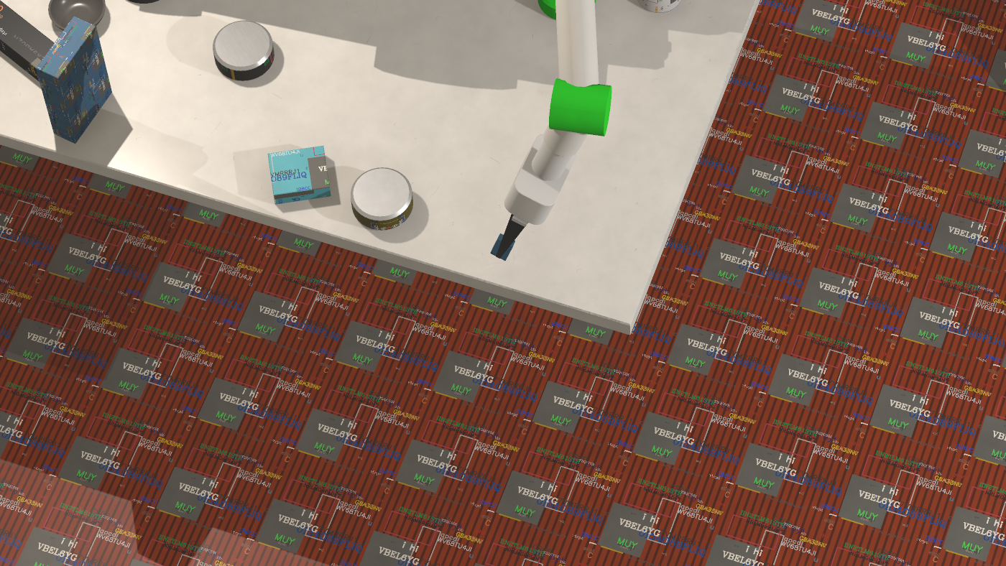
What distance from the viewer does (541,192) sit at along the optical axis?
413.1 cm

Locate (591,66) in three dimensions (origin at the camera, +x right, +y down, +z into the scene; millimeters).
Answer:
(111, -270, 4052)

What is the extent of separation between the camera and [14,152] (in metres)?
5.266

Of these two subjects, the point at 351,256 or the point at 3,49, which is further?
the point at 351,256

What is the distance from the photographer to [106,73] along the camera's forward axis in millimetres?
4544

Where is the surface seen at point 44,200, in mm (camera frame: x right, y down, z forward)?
(-737, -133, 5221)

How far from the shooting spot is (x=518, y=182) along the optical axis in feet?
13.545

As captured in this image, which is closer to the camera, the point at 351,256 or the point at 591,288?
the point at 591,288

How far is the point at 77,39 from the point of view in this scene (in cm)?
443.3

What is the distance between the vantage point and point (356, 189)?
4459mm

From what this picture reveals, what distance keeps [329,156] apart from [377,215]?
0.142 meters

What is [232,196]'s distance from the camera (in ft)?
14.765

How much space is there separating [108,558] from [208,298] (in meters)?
0.467

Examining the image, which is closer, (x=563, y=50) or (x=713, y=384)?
(x=563, y=50)

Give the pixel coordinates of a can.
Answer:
(381, 198)

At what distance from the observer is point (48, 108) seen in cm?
449.8

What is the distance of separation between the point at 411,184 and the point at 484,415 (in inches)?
24.34

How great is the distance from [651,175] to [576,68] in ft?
1.582
